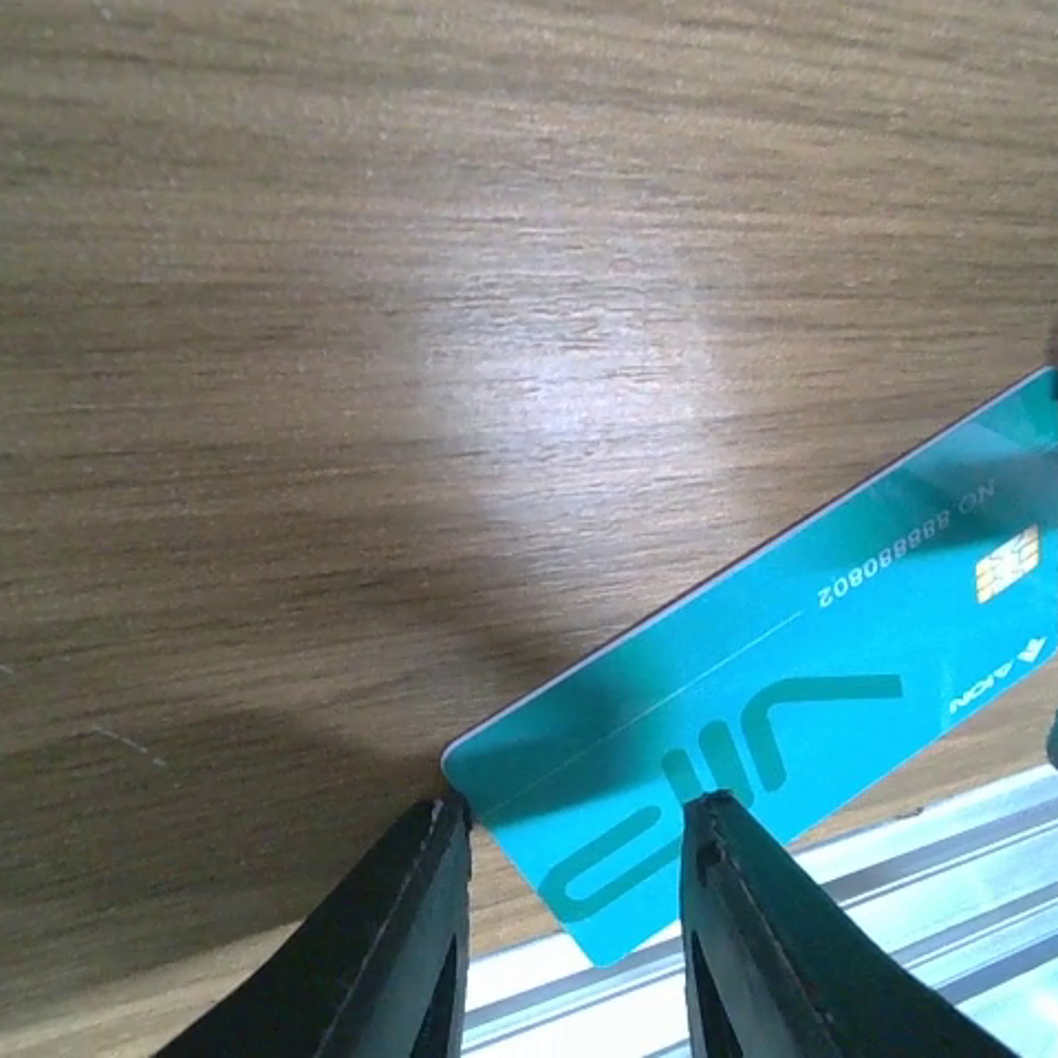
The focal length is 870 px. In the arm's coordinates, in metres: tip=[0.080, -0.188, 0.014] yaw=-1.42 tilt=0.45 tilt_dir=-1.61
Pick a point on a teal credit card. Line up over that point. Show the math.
Teal credit card: pixel (871, 627)
Where the gripper would land: (546, 801)
Offset right in the picture ≈ 0.045 m
Offset up in the picture ≈ 0.011 m
Picture right, in the arm's axes = (cos(yaw), sin(yaw)) = (cos(-1.42), sin(-1.42)) = (0.150, -0.989)
Picture up, in the arm's axes = (-sin(yaw), cos(yaw)) = (0.989, 0.150)
Move = offset right * picture right + offset up * picture up = 0.045 * (0.150, -0.989) + 0.011 * (0.989, 0.150) = (0.018, -0.043) m
New position = tip + move = (0.080, -0.188) + (0.018, -0.043) = (0.098, -0.231) m
Length of the move = sqrt(0.018^2 + (-0.043)^2) = 0.047 m
Lined up to begin with (within 0.02 m)? 0.047 >= 0.02, so no
